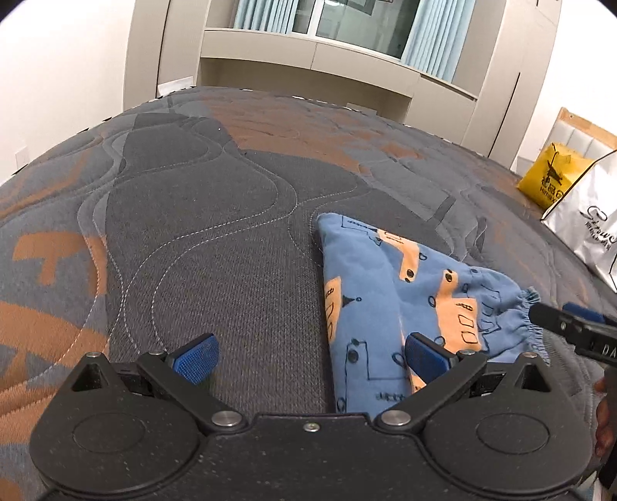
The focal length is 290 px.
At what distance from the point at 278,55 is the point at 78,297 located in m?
1.770

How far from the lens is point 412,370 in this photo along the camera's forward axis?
14.6 cm

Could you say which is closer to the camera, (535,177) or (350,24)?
(535,177)

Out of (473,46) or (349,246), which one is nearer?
(349,246)

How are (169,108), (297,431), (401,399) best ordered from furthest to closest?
(169,108), (401,399), (297,431)

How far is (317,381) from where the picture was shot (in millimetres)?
172

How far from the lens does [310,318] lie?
0.211 metres

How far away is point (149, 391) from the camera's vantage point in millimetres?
81

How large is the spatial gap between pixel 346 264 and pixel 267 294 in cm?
6.5

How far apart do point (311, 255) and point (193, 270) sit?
110mm

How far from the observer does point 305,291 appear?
0.233 metres

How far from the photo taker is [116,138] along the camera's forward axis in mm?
422

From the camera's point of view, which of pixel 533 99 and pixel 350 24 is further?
pixel 350 24

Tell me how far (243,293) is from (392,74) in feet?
6.028

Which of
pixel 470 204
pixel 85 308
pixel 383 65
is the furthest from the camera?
pixel 383 65

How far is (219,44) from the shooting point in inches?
50.99

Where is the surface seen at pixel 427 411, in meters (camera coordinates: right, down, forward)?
(0.029, 0.037, 0.064)

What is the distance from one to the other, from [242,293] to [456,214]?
0.416 m

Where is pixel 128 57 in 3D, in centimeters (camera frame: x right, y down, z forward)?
(-122.0, -137.2, 121.0)

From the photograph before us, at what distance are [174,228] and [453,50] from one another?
2.550m

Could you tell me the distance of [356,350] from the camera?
15.6cm

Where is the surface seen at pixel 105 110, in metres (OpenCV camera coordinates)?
(-1.312, -0.976, 1.249)

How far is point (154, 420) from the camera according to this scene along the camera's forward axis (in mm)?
52
